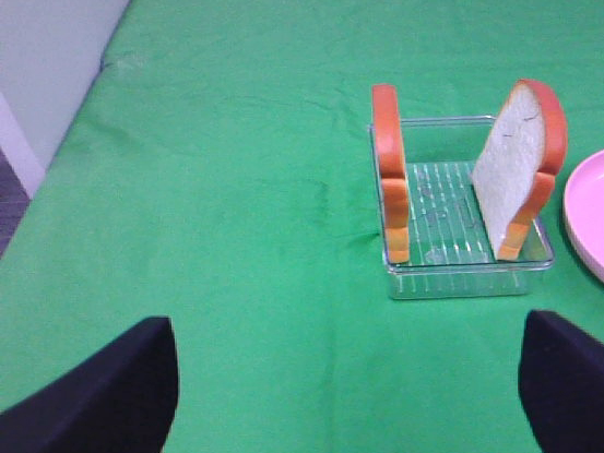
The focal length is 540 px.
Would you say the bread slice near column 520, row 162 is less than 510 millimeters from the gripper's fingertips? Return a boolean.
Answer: True
